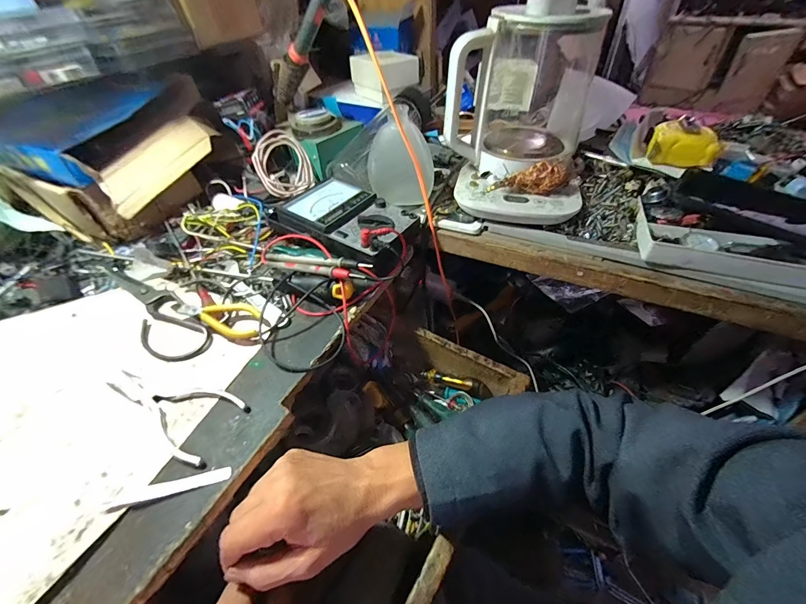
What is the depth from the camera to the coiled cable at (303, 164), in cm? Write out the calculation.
Edge pixels: (265, 133), (299, 194)
True span across the view: about 11.1 cm
Span in pixels = sqrt((299 - 265)^2 + (194 - 133)^2) = 70 px
Focal length: about 360 px
Distance = focal length * true span / span in pixels = 360 * 11.1 / 70 = 57.1 cm
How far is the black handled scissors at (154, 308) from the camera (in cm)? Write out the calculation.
Edge pixels: (104, 266), (193, 358)
True span across the view: about 15.2 cm
Span in pixels = sqrt((193 - 104)^2 + (358 - 266)^2) = 128 px
Distance = focal length * true span / span in pixels = 360 * 15.2 / 128 = 42.8 cm
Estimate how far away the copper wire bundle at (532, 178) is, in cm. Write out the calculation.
Edge pixels: (512, 191), (568, 163)
True span across the view: about 8.3 cm
Span in pixels = sqrt((568 - 512)^2 + (191 - 163)^2) = 63 px
Distance = focal length * true span / span in pixels = 360 * 8.3 / 63 = 47.4 cm
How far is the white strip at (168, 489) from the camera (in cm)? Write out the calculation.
Edge pixels: (104, 506), (232, 471)
True span across the view: about 11.0 cm
Span in pixels = sqrt((232 - 104)^2 + (506 - 471)^2) = 133 px
Distance = focal length * true span / span in pixels = 360 * 11.0 / 133 = 29.8 cm
